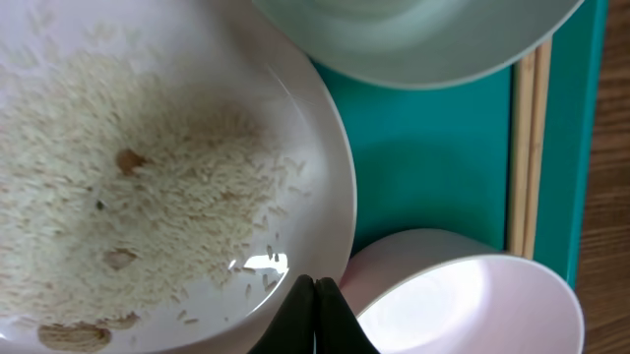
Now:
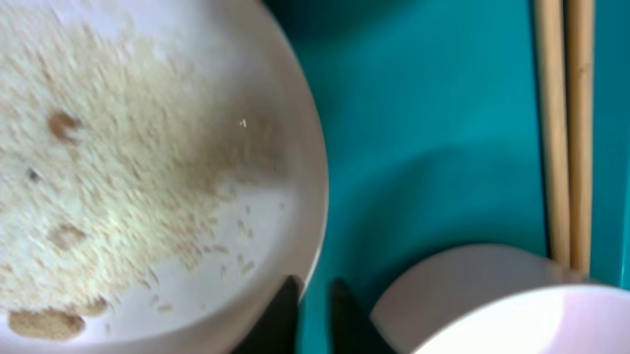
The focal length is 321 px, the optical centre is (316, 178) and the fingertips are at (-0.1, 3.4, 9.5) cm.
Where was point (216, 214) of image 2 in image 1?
[248, 240]
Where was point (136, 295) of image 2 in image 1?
[166, 310]
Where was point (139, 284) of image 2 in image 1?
[170, 300]
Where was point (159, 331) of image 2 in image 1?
[183, 343]
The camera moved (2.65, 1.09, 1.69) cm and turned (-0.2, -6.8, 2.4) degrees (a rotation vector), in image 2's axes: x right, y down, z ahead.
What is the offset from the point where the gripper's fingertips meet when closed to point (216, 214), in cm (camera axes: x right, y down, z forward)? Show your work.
Match in image 1: (248, 240)
Lens distortion: small
Corrected for the turn = (248, 240) rotated by (0.2, 6.8, -2.4) degrees = (290, 240)
Shift in x = 290 - 216 = 74 px
Pixels from centre = 290 - 316 = -26 px
Depth = (focal length * move right - pixels from centre * move ahead) / shift = (321 * 2.65 - (-26) * 1.69) / 74 = (850.65 - (-43.94)) / 74 = 894.59 / 74 = 12.1 cm
Right of the camera = (x - centre x) * depth / focal length = (216 - 316) * 12.1 / 321 = -3.8 cm
Down from the camera = (y - centre y) * depth / focal length = (214 - 178) * 12.1 / 321 = 1.4 cm
From the fingertips = (right, down, depth) - fingertips = (-3.8, 1.4, 12.1) - (-0.1, 3.4, 9.5) = (-3.7, -2.0, 2.6) cm
Would the fingertips close on that exact spot? no
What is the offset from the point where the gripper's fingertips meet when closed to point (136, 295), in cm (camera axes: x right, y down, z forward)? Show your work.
Match in image 1: (166, 310)
Lens distortion: small
Corrected for the turn = (166, 310) rotated by (0.2, 6.8, -2.4) degrees = (216, 308)
Shift in x = 216 - 136 = 80 px
Pixels from centre = 216 - 316 = -100 px
Depth = (focal length * move right - pixels from centre * move ahead) / shift = (321 * 2.65 - (-100) * 1.69) / 80 = (850.65 - (-169)) / 80 = 1019.65 / 80 = 12.7 cm
Right of the camera = (x - centre x) * depth / focal length = (136 - 316) * 12.7 / 321 = -7.1 cm
Down from the camera = (y - centre y) * depth / focal length = (295 - 178) * 12.7 / 321 = 4.6 cm
From the fingertips = (right, down, depth) - fingertips = (-7.1, 4.6, 12.7) - (-0.1, 3.4, 9.5) = (-7.0, 1.2, 3.2) cm
Would the fingertips close on that exact spot? no
